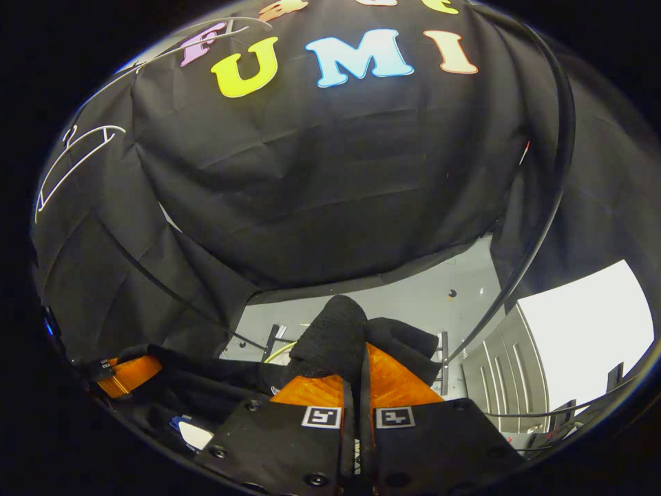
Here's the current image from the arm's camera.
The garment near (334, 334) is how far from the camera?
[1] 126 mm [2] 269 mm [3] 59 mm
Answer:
1
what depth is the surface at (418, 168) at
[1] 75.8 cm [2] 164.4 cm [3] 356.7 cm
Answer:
1
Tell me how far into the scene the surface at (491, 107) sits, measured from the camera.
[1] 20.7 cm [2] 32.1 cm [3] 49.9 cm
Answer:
3
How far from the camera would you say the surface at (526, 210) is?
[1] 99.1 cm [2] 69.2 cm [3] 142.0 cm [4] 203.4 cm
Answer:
2
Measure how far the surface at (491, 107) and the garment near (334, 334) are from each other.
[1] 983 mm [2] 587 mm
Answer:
1
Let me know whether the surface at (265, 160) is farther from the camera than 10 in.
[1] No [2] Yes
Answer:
2
